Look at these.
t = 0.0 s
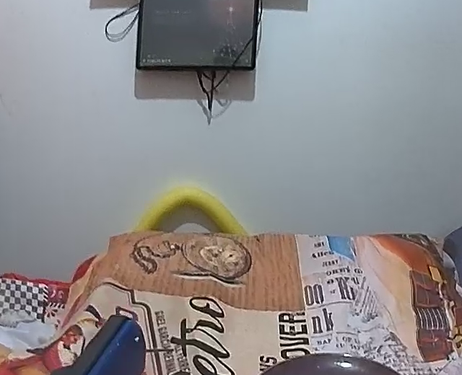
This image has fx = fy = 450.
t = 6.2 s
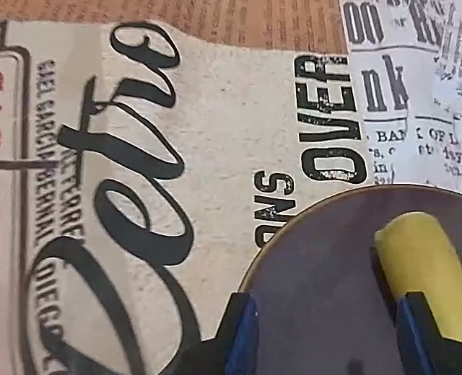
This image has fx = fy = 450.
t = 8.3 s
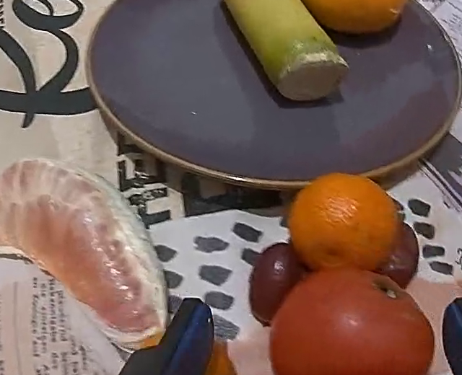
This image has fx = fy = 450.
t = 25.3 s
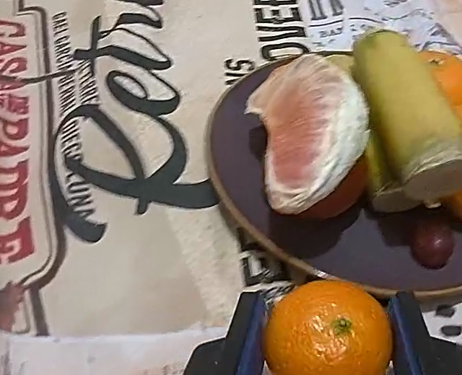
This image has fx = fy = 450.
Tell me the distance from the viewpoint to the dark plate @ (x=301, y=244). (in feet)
~0.7 ft

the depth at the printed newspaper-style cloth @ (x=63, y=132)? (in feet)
~0.9 ft

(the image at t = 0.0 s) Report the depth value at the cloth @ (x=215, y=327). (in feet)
~2.1 ft

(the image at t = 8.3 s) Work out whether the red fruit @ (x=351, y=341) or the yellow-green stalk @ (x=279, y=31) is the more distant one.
The yellow-green stalk

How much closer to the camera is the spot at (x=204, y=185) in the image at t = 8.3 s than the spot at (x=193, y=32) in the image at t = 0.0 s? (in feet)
3.9 ft

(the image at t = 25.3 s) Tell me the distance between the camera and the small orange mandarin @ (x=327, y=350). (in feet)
~0.3 ft

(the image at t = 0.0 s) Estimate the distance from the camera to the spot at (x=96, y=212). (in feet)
~5.2 ft

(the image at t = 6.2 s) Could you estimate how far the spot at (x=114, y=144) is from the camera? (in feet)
~0.8 ft

